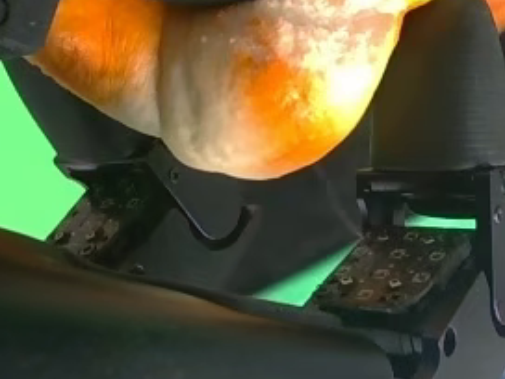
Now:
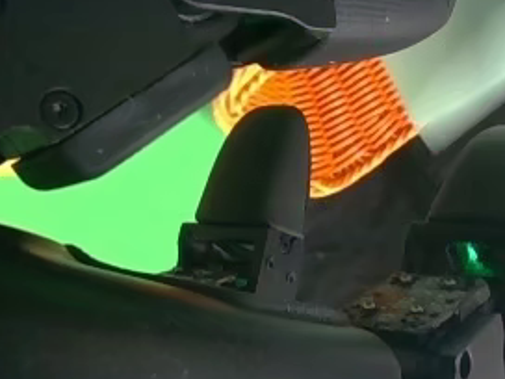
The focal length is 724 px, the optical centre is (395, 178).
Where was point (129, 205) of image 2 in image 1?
hidden
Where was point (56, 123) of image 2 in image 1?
on the gripper
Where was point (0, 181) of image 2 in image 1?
out of view
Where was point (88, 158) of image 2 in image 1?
on the gripper
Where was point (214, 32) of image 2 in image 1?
on the gripper
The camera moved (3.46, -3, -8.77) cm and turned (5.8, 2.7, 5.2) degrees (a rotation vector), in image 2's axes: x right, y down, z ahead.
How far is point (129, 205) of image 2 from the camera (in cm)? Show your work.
In image 1: hidden, so can't triangulate
Estimated depth ≈ 49.0 cm
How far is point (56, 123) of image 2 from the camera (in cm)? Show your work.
In image 1: it moves with the camera, so can't triangulate
Estimated depth ≈ 7.0 cm
